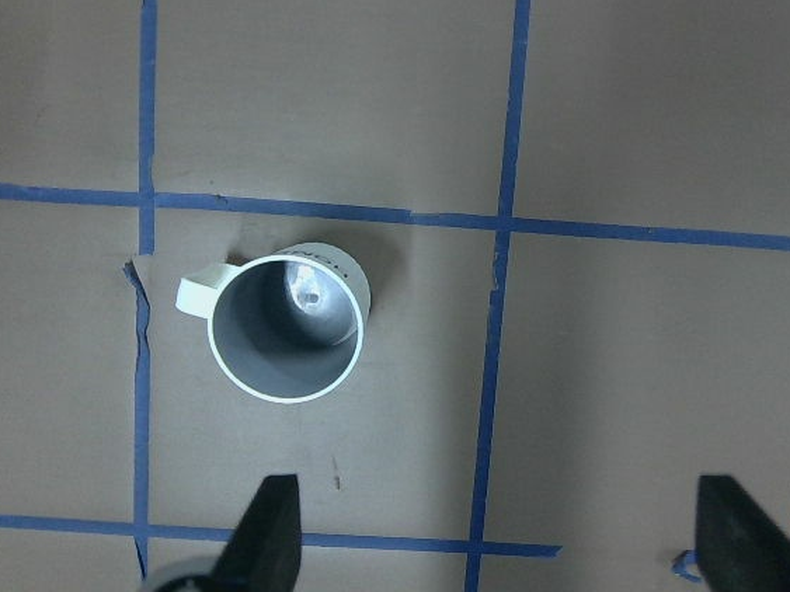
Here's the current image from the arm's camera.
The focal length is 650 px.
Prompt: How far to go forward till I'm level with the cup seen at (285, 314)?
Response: 28.6 cm

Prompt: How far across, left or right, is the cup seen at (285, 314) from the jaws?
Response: left by 12.3 cm

